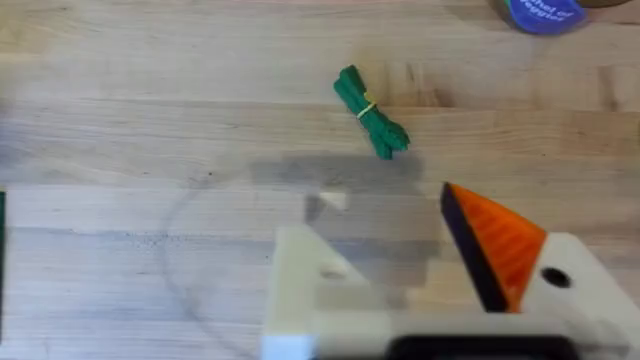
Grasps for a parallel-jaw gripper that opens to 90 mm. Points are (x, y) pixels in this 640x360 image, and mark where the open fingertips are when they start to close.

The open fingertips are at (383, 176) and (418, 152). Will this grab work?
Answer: No

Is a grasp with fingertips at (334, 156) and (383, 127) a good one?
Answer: No

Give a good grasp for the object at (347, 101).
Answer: [[350, 128], [386, 103]]

